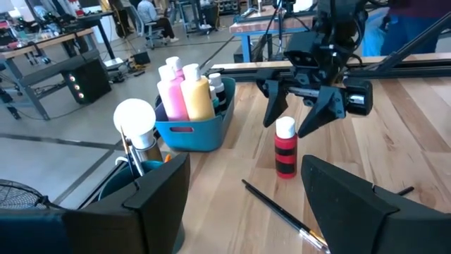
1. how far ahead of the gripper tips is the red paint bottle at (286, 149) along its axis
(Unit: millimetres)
Approx. 206 mm.
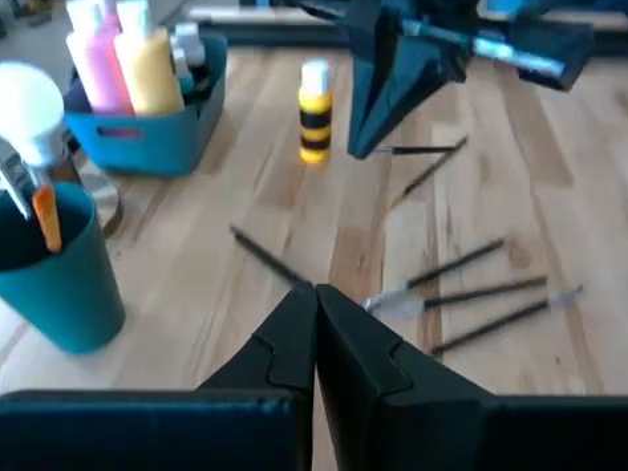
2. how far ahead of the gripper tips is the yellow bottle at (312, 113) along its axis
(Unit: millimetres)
Approx. 350 mm.
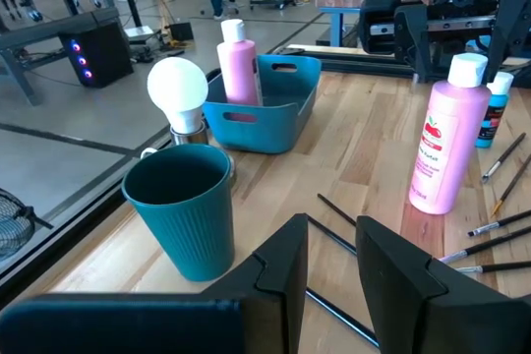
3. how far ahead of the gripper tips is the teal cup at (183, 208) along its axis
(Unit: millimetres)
Approx. 106 mm.
